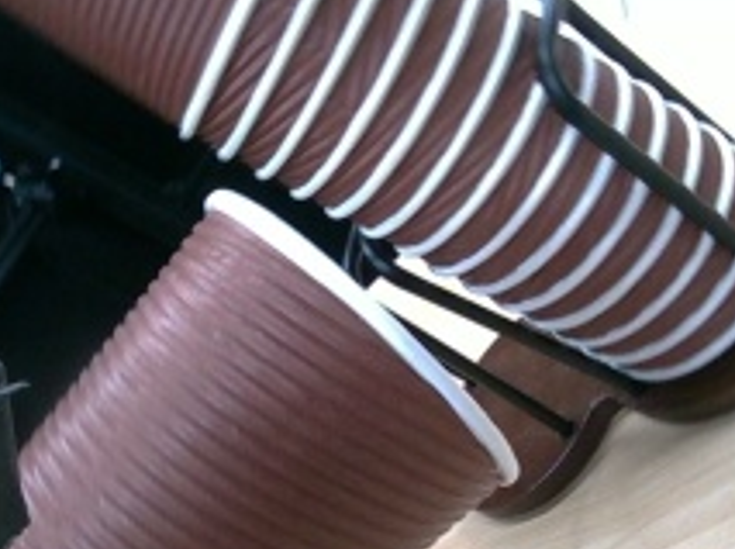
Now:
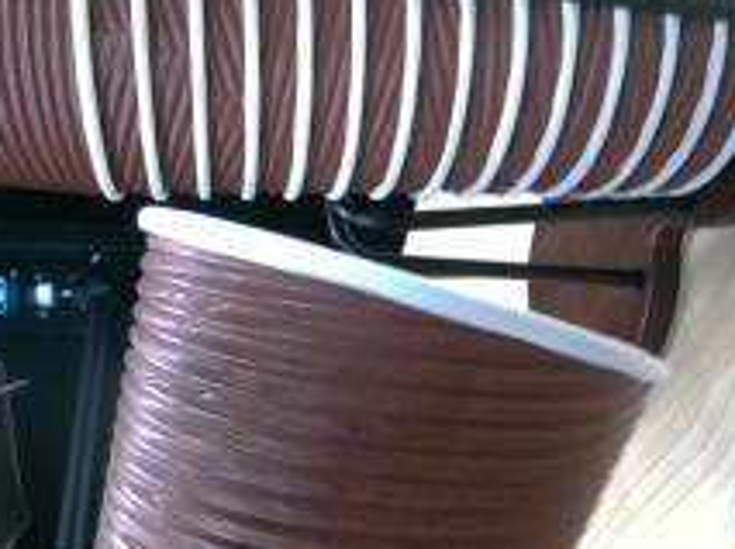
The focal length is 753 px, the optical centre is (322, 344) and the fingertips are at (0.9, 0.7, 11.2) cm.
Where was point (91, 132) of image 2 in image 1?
[210, 72]
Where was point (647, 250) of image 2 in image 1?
[585, 409]
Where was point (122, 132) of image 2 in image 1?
[236, 87]
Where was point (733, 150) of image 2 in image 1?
[698, 365]
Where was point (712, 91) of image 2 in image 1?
[708, 310]
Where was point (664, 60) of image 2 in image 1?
[687, 266]
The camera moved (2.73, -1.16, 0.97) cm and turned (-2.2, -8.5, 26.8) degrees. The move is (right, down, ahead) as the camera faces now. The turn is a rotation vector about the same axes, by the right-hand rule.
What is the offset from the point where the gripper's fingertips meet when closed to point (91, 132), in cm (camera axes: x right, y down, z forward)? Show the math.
Match in image 1: (210, 72)
Lens distortion: small
Without the rotation = (210, 72) rotated by (2.2, 8.5, -26.8) degrees = (202, 100)
Shift in x = 202 - 91 = 111 px
Pixels from centre = 202 - 322 = -120 px
Depth = (focal length × move right - pixels from centre × move ahead) / shift = (753 × 2.73 - (-120) × 0.97) / 111 = (2055.69 - (-116.4)) / 111 = 2172.09 / 111 = 19.6 cm
Right of the camera = (x - centre x) × depth / focal length = (91 - 322) × 19.6 / 753 = -6.0 cm
Down from the camera = (y - centre y) × depth / focal length = (132 - 344) × 19.6 / 753 = -5.5 cm
From the fingertips = (right, down, depth) - fingertips = (-6.0, -5.5, 19.6) - (0.9, 0.7, 11.2) = (-6.9, -6.2, 8.4) cm
Between the fingers? no
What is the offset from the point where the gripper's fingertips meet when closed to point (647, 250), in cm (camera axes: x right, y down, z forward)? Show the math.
Match in image 1: (585, 409)
Lens distortion: small
Without the rotation = (585, 409) rotated by (2.2, 8.5, -26.8) degrees = (709, 224)
Shift in x = 709 - 647 = 62 px
Pixels from centre = 709 - 322 = 387 px
Depth = (focal length × move right - pixels from centre × move ahead) / shift = (753 × 2.73 - 387 × 0.97) / 62 = (2055.69 - 375.39) / 62 = 1680.3 / 62 = 27.1 cm
Right of the camera = (x - centre x) × depth / focal length = (647 - 322) × 27.1 / 753 = 11.7 cm
Down from the camera = (y - centre y) × depth / focal length = (250 - 344) × 27.1 / 753 = -3.4 cm
From the fingertips = (right, down, depth) - fingertips = (11.7, -3.4, 27.1) - (0.9, 0.7, 11.2) = (10.8, -4.1, 15.9) cm
Between the fingers? no
